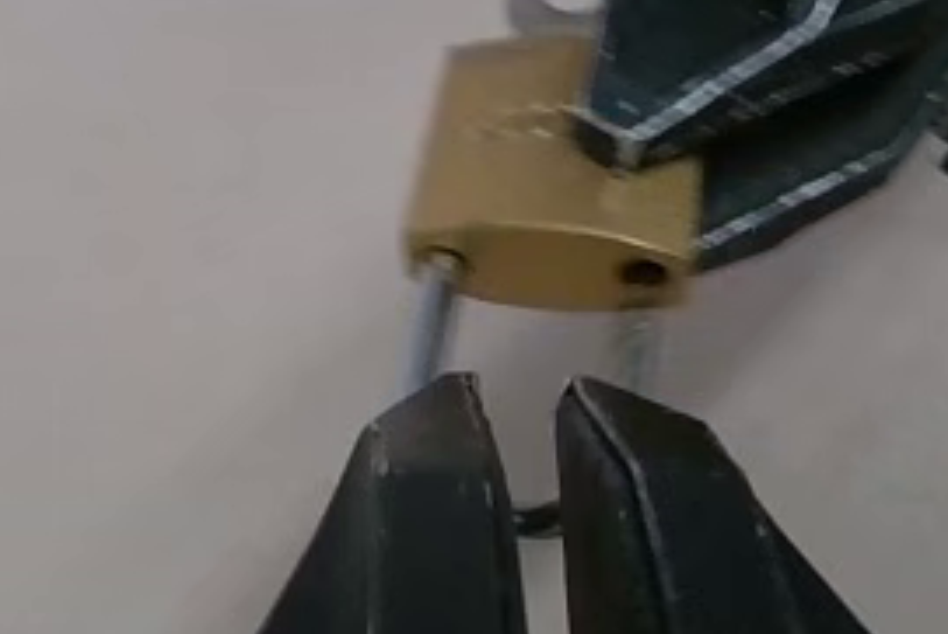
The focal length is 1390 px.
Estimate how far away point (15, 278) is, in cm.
24.2
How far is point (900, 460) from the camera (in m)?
0.226
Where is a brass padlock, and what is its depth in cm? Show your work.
Pixel: (529, 225)
Opposite edges: (425, 155), (700, 190)
Size in the image = √((700 − 425)² + (190 − 155)²) = 277 px
Actual size ≈ 2.1 cm
Depth = focal length × actual size / size in the image = 1390 × 2.1 / 277 = 10.5 cm
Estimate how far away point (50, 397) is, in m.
0.226
